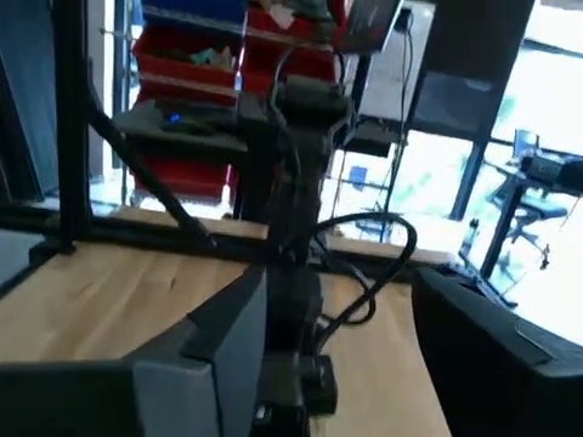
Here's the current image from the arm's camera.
> what's the real distance the spot at x=513, y=29 to the spot at x=80, y=177
Roughly is fine. Tell me briefly.
About 3.4 meters.
> The spot at x=513, y=29 further away than the spot at x=249, y=68?
Yes.
> i need the depth for the spot at x=35, y=170
Roughly is fine. Answer in a sentence.
Its depth is about 2.6 meters.
> the spot at x=80, y=177 or the spot at x=541, y=164 nearer to camera
Tell me briefly.
Going with the spot at x=80, y=177.
> distance the spot at x=35, y=170 and the spot at x=459, y=69
Roughly is fine. Tell me briefly.
Close to 3.1 meters.
